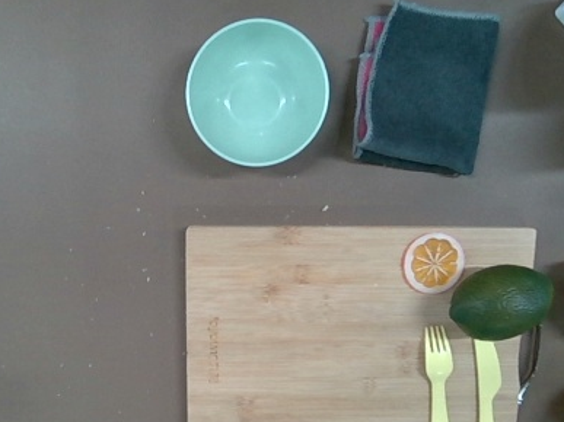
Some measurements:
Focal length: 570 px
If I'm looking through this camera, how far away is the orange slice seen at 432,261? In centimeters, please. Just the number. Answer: 52.6
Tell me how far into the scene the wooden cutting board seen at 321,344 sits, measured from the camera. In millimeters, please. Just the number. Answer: 548
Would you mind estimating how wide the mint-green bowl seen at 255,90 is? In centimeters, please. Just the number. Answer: 12.1
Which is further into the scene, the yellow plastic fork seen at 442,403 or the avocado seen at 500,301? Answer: yellow plastic fork
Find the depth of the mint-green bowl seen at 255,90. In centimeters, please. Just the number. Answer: 50.8
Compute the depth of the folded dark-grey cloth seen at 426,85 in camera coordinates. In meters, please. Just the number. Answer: 0.498
